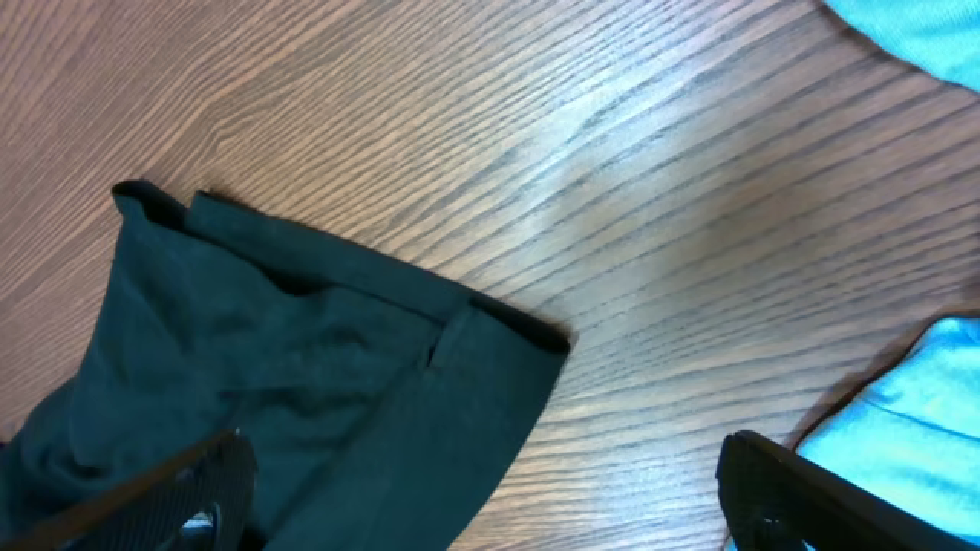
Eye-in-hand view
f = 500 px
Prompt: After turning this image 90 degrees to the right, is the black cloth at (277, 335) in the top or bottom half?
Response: top

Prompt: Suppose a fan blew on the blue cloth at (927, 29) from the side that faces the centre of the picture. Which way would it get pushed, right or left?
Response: right

